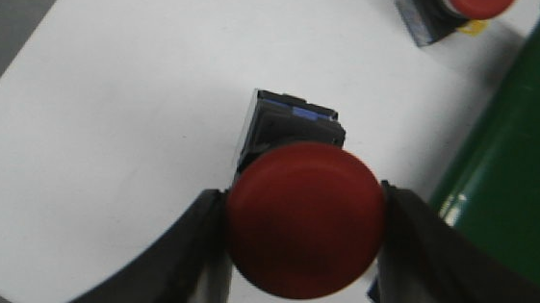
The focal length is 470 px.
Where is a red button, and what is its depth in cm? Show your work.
Position in the image: (305, 206)
Edge pixels: (305, 142), (305, 298)
Span in pixels = 298 - 142 = 156 px
Physical span ≈ 3.7 cm
Distance = focal length × physical span / span in pixels = 470 × 3.7 / 156 = 11.1 cm
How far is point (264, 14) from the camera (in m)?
0.290
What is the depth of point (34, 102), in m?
0.274
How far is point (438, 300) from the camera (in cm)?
8.1
